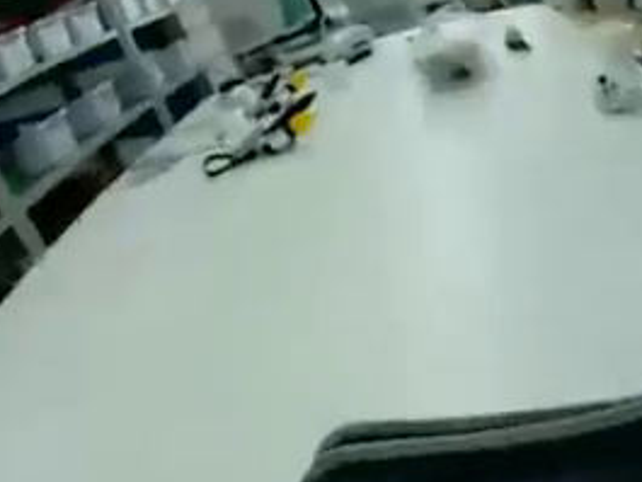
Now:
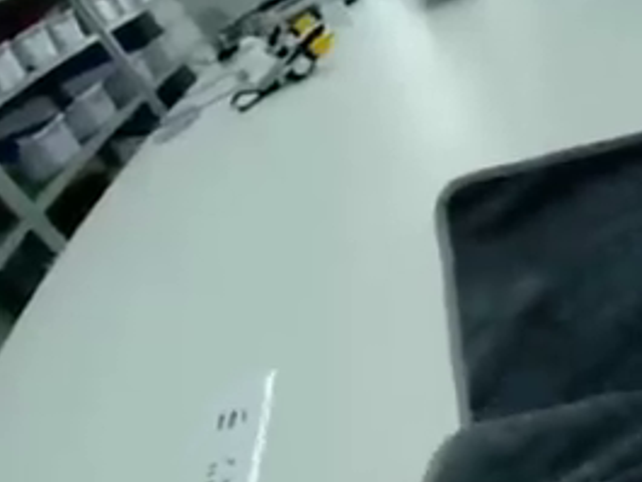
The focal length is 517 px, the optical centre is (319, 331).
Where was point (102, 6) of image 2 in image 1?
[127, 2]
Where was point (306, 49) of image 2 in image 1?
[287, 123]
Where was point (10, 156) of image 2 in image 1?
[8, 143]
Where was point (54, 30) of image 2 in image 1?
[72, 21]
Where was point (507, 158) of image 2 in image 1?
[437, 374]
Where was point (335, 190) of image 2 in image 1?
[250, 347]
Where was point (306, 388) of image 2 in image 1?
out of view
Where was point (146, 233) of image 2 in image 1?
[78, 314]
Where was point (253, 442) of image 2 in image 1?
out of view
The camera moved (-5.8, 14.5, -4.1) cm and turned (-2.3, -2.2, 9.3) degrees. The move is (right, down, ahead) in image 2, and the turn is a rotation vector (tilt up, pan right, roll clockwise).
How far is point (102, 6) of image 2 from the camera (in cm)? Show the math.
Same point in image 1: (127, 2)
Lens distortion: too large to triangulate
Depth by eye ~ 286.9 cm
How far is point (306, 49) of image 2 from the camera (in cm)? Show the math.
Same point in image 1: (287, 123)
Lens distortion: too large to triangulate
Depth by eye ~ 83.3 cm
